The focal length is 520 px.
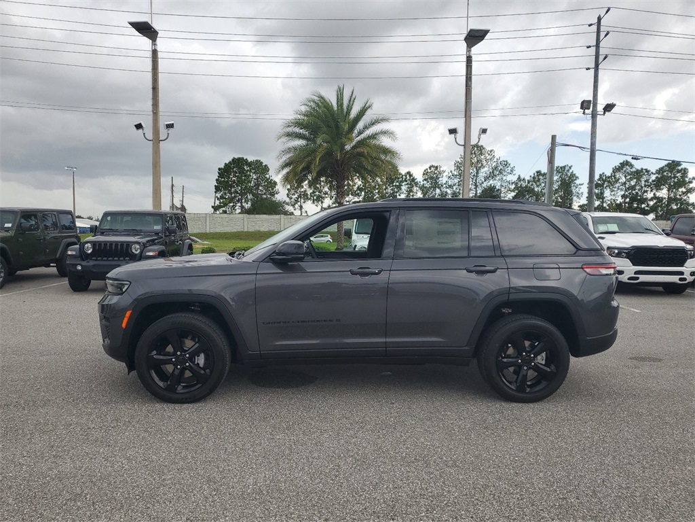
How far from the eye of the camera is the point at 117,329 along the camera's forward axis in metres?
4.38

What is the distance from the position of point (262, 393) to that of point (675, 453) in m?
3.23

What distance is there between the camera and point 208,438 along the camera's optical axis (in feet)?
12.2

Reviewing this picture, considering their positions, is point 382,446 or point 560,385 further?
point 560,385

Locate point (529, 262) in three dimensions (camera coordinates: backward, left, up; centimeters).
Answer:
(-452, -159, -1)

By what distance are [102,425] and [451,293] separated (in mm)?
2951

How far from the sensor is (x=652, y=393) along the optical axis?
15.8 ft

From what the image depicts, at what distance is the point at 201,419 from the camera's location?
408cm

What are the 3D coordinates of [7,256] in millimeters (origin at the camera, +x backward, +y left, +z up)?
(-11695, 7641, 99)

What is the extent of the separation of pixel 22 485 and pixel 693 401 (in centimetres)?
521

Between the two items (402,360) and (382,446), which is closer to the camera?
(382,446)

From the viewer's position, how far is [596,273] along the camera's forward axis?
14.8ft

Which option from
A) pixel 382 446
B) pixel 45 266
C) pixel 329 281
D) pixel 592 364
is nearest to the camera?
pixel 382 446

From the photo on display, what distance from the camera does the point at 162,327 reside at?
4.29 m

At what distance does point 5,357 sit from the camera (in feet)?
19.4

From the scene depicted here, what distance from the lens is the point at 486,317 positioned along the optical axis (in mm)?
4441

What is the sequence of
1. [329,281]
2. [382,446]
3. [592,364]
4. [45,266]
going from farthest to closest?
1. [45,266]
2. [592,364]
3. [329,281]
4. [382,446]

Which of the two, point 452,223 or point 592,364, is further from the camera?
point 592,364

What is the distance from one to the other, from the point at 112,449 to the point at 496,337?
10.0 feet

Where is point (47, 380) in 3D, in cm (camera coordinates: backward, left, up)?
(-508, 293, -116)

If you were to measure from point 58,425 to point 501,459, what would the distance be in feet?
10.7

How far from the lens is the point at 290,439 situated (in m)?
3.72

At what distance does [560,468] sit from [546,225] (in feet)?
7.12
